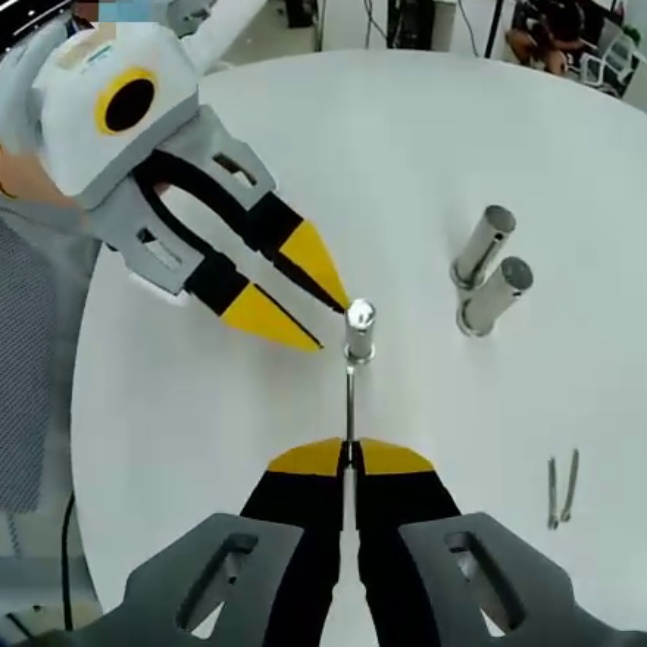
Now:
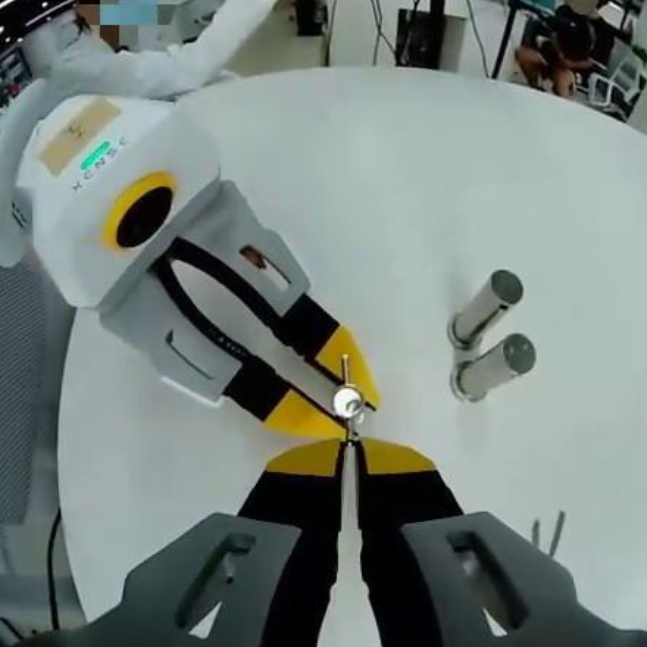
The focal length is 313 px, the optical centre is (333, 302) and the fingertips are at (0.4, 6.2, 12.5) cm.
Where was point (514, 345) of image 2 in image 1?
[511, 266]
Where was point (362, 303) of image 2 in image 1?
[364, 245]
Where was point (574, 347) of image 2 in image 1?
[571, 288]
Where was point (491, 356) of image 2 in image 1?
[492, 280]
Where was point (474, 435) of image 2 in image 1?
[481, 368]
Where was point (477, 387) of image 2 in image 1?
[482, 317]
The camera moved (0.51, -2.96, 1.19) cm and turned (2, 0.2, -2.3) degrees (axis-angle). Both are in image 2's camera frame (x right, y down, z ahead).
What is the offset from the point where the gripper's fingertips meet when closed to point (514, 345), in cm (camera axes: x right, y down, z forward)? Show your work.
Same point in image 1: (511, 266)
Lens distortion: too large to triangulate
Estimated depth ≈ 12.5 cm
Right of the camera ≈ 8.3 cm
Down from the camera ≈ 2.0 cm
From the fingertips = (right, down, depth) - fingertips = (8.3, 2.0, 12.5) - (0.4, 6.2, 12.5) = (7.9, -4.2, 0.0) cm
Between the fingers? no
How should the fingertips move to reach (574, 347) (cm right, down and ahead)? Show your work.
Same point in image 1: (571, 288)
Lens distortion: too large to triangulate
Estimated depth ≈ 18.6 cm
Right of the camera ≈ 18.5 cm
Down from the camera ≈ 3.5 cm
From the fingertips = (right, down, depth) - fingertips = (18.5, 3.5, 18.6) - (0.4, 6.2, 12.5) = (18.1, -2.7, 6.1) cm
Between the fingers? no
